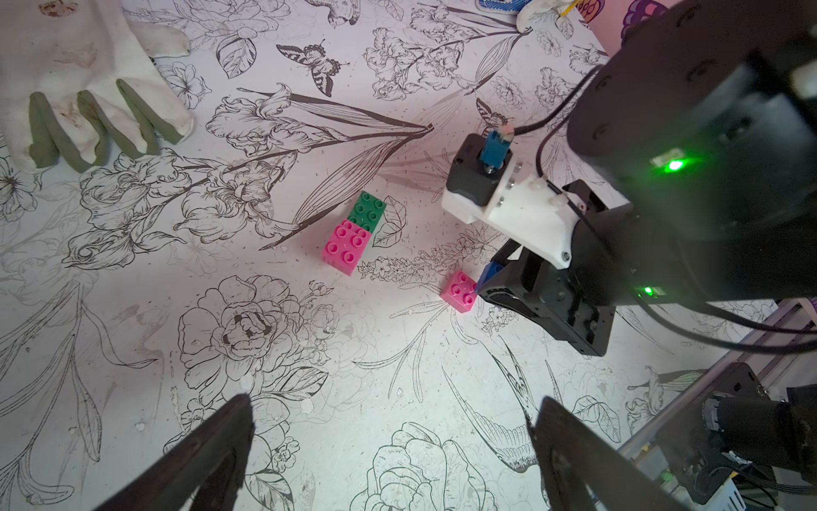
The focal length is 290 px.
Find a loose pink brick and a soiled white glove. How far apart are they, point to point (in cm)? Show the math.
Loose pink brick: pixel (459, 291), depth ≈ 30.7 cm
Soiled white glove: pixel (89, 89), depth ≈ 28.6 cm
Difference across the image ≈ 42.2 cm
Depth difference = 30.7 - 28.6 = 2.1 cm
Total distance = √(difference across the image² + depth difference²) = √(42.2² + 2.1²) = 42.3 cm
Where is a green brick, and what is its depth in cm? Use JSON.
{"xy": [369, 212], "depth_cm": 31.2}
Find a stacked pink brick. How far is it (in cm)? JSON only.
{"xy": [347, 243], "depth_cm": 25.4}
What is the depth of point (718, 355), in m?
0.394
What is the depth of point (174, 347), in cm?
24.9
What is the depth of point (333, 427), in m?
0.258
